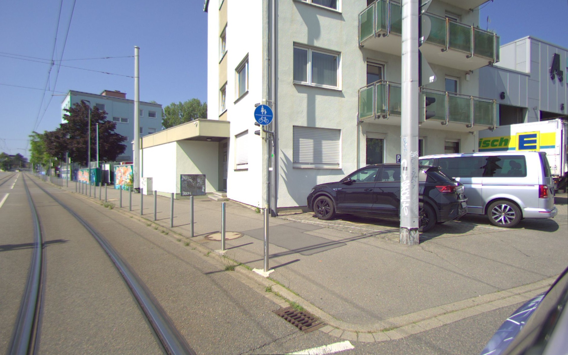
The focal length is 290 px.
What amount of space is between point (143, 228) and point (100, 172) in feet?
119

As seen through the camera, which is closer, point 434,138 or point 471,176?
point 471,176

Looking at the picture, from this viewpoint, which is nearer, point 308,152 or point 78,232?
point 78,232

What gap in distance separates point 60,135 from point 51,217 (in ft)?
126

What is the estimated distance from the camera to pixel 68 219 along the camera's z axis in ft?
31.1

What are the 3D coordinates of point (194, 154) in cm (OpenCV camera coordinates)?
(-444, -95, 1515)

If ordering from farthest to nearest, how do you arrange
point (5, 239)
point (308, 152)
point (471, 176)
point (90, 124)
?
1. point (90, 124)
2. point (308, 152)
3. point (471, 176)
4. point (5, 239)

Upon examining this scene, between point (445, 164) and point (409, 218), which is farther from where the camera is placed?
point (445, 164)

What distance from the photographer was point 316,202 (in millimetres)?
8568

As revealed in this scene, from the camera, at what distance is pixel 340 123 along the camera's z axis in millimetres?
10707

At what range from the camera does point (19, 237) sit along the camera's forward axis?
6739 millimetres

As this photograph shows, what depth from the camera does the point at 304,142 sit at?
33.6ft

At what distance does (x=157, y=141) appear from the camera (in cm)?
1675

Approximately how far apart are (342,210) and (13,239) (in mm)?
7858

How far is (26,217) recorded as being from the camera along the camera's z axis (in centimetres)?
980

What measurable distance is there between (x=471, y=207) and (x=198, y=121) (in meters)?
10.4

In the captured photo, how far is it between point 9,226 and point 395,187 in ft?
34.1

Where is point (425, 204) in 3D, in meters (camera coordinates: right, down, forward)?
(3.28, 0.66, 6.62)

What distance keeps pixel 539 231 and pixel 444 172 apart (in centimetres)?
264

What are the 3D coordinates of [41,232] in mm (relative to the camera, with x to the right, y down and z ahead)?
(-6070, 1421, 7462)

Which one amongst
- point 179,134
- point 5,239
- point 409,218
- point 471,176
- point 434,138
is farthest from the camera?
point 179,134

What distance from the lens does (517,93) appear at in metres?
15.5

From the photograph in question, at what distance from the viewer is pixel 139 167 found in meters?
19.5
